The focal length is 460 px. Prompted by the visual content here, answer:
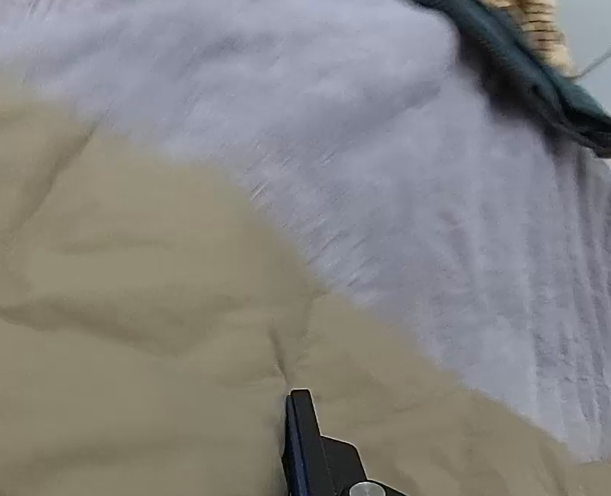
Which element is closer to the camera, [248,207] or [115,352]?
[115,352]

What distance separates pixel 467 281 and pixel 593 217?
490 mm

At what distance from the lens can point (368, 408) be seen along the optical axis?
143 mm

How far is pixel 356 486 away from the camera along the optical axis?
0.252 ft

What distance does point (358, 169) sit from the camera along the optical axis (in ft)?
0.787

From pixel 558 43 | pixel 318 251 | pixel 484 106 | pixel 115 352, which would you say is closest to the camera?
pixel 115 352

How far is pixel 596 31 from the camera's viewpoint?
1544mm

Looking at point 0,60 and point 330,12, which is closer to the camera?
point 0,60

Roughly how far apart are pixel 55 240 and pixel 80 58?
3.70 inches

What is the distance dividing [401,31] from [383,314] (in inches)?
12.92

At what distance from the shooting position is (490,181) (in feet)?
1.294

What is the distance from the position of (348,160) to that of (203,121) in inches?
3.35

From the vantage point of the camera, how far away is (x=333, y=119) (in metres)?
0.245

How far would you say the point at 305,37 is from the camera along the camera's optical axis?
276 millimetres

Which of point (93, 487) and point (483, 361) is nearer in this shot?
point (93, 487)

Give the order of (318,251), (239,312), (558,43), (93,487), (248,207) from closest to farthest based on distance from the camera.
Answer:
(93,487) < (239,312) < (248,207) < (318,251) < (558,43)

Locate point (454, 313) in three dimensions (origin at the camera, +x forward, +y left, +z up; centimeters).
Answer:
(24.1, -8.2, -3.4)

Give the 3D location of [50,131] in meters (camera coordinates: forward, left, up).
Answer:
(0.120, 0.075, 0.036)

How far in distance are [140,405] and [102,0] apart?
179 millimetres

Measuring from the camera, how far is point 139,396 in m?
0.098

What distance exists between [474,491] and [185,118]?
18.6 cm

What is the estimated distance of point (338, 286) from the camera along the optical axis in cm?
18.8

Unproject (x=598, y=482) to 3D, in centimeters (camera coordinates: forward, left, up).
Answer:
(24.6, -21.3, -15.6)
